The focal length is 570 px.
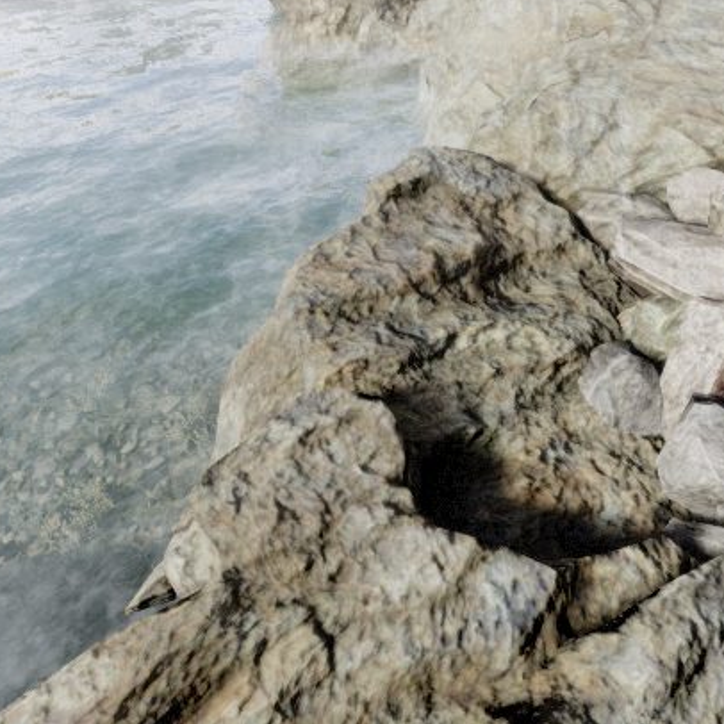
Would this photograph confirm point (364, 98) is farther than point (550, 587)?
Yes

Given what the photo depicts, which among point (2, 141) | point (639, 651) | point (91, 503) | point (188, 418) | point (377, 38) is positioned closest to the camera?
point (639, 651)

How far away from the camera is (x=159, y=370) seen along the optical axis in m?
5.86

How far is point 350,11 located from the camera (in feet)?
31.4

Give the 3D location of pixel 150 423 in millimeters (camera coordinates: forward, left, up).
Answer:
(5179, 1752, -500)

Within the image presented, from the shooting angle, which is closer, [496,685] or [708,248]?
[496,685]

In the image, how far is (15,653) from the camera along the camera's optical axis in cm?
394

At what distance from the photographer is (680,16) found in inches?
183

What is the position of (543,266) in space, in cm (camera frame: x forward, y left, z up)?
(359, -120, 63)

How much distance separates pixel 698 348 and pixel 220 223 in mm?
8430

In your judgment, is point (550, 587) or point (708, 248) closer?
point (550, 587)

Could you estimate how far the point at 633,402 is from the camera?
2.80 m

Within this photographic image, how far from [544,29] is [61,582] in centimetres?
682

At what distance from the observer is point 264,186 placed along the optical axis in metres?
10.2

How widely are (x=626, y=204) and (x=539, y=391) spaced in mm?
1665

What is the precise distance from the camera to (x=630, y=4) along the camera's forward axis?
5056mm

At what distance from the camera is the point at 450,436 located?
264 cm

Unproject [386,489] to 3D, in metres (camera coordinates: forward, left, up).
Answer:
(2.31, -0.11, -0.50)

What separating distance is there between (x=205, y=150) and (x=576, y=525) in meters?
10.9

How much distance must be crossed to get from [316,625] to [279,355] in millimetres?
1406

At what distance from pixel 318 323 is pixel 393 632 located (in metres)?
1.56

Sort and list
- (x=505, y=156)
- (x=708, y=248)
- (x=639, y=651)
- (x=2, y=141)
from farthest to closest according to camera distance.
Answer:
(x=2, y=141) > (x=505, y=156) > (x=708, y=248) > (x=639, y=651)

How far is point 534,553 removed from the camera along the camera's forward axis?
8.02 feet
